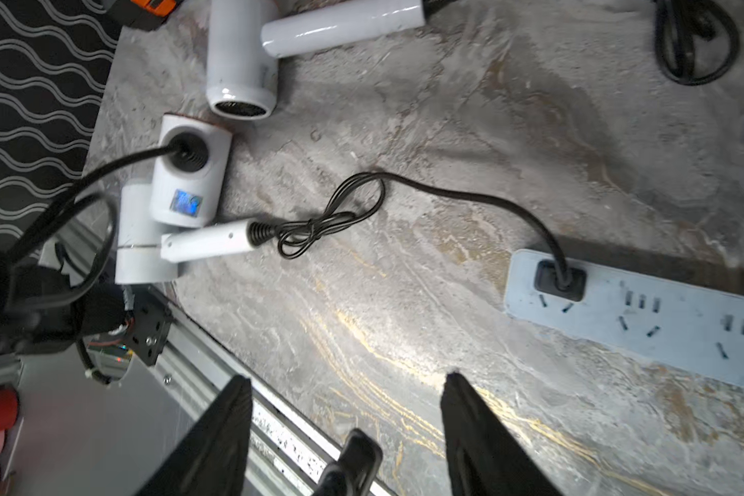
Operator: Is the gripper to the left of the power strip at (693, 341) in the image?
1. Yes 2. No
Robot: 1
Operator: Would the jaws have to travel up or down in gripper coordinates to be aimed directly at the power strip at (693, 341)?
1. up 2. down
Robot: 2
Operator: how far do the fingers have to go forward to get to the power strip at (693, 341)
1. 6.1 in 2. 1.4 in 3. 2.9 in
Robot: 3
